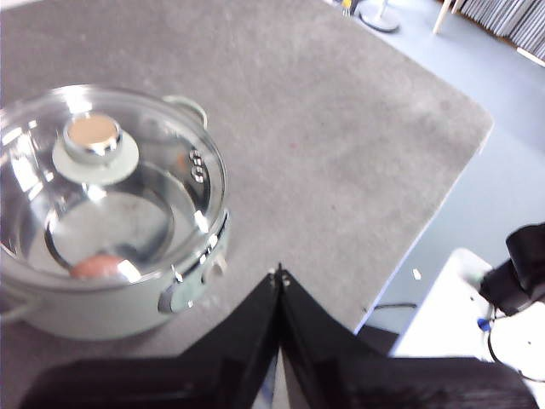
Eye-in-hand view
Camera-to-spot at pixel <106, 111> range in inches? Answer in a sentence.

The distance between the camera and the spot at pixel <106, 111> comes out to 17.1 inches.

Range to the spot at pixel <103, 296> in inches? Answer in a sentence.

The spot at pixel <103, 296> is at a depth of 13.0 inches.

Which one is deeper in the image, the spot at pixel <226, 78> or the spot at pixel <64, 163>? Answer in a sentence.

Of the spot at pixel <64, 163> and the spot at pixel <226, 78>, the camera is farther from the spot at pixel <226, 78>.

camera-to-spot at pixel <329, 88> minus camera-to-spot at pixel <60, 271> in inches? Answer in a sentence.

The distance from the camera to the spot at pixel <329, 88> exceeds that to the spot at pixel <60, 271> by 14.7 inches.

Distance of the spot at pixel <427, 210> from camera < 20 inches? Write 1 for yes and 0 for no.

0

